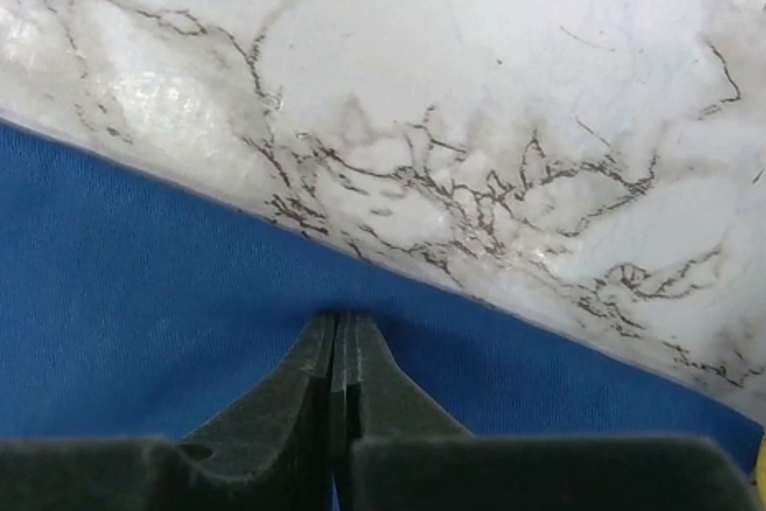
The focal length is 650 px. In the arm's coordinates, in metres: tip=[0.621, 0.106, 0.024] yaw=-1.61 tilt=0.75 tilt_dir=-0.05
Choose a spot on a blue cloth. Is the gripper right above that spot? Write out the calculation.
Blue cloth: at (35, 289)
Going straight down, the gripper lands at: (340, 321)
Error right in the image ≈ -0.069 m
Error up in the image ≈ 0.008 m
Image right, in the arm's axes = (cos(yaw), sin(yaw)) = (cos(-1.61), sin(-1.61)) = (-0.039, -0.999)
Image up, in the arm's axes = (-sin(yaw), cos(yaw)) = (0.999, -0.039)
Move = error right · image right + error up · image up = -0.069 · (-0.039, -0.999) + 0.008 · (0.999, -0.039) = (0.011, 0.069) m
Goal = tip + move = (0.621, 0.106) + (0.011, 0.069) = (0.632, 0.175) m
Distance to move = √(0.011² + 0.069²) = 0.070 m
Lined up (within 0.02 m)? 0.070 ≥ 0.02, so no
